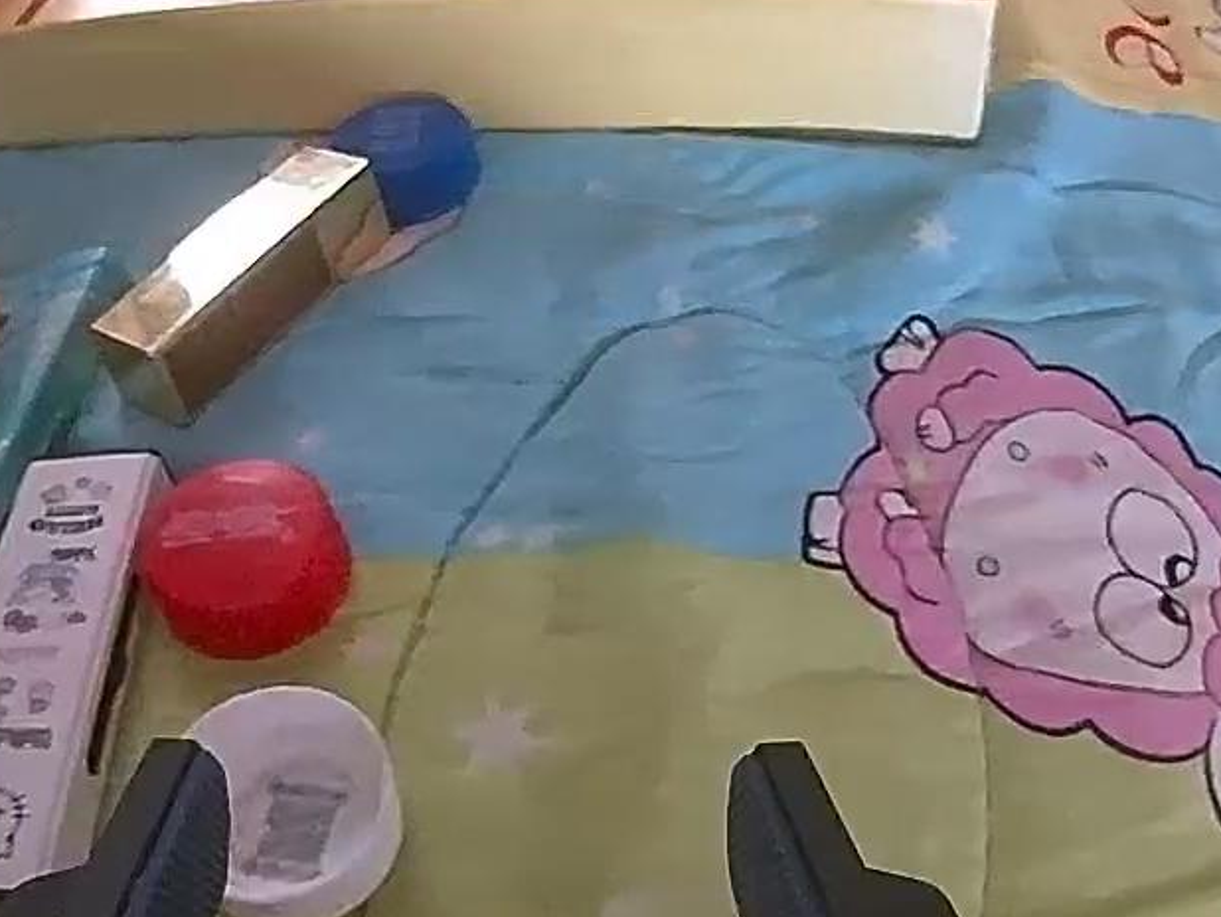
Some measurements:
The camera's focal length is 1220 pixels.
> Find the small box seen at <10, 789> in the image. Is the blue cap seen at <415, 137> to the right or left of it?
right
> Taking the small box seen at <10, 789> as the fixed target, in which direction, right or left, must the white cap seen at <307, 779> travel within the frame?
left
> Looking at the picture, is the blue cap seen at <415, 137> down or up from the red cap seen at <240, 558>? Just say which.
up
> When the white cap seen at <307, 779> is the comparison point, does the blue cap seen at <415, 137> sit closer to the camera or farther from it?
farther
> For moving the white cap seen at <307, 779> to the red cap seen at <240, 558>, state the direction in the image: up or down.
up
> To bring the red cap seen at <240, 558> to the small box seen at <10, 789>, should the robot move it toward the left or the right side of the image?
left
